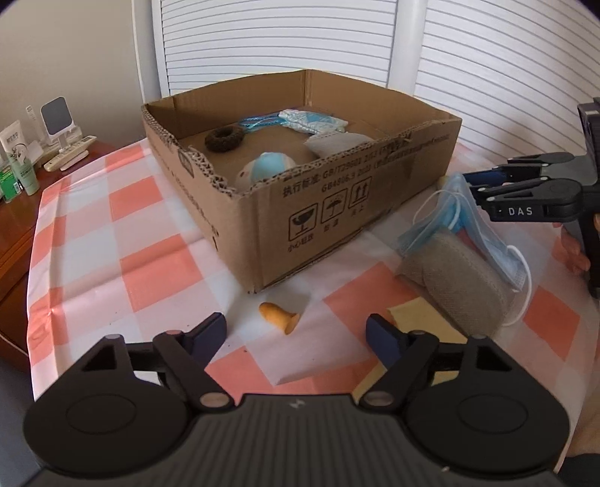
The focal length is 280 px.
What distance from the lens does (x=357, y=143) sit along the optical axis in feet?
0.805

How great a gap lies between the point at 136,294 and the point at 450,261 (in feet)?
0.719

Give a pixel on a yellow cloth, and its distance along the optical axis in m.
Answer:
(423, 318), 0.152 m

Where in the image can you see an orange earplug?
(279, 317)

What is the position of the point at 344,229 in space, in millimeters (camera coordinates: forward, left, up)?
(190, -32, 16)

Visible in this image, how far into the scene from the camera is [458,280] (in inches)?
6.53

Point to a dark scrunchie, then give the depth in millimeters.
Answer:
(224, 139), 264 millimeters

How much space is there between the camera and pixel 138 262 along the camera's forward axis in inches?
7.40

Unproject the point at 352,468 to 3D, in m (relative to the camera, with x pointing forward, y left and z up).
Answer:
(0.039, -0.010, -0.039)

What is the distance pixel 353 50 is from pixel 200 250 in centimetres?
50.0

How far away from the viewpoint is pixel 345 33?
422 mm

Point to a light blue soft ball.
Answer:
(267,169)

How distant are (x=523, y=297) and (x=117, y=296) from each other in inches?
12.22

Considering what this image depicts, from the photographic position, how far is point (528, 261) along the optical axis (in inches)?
7.71

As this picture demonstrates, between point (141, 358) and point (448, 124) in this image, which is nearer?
point (141, 358)

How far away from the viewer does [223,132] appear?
0.928 feet

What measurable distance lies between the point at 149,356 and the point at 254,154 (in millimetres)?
228

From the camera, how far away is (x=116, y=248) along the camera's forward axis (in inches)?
7.75

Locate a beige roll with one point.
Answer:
(457, 277)

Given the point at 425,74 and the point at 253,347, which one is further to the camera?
the point at 425,74

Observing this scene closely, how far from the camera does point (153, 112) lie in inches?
10.21

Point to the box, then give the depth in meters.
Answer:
[337, 195], 0.160 meters

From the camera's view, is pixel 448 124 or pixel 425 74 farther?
pixel 425 74
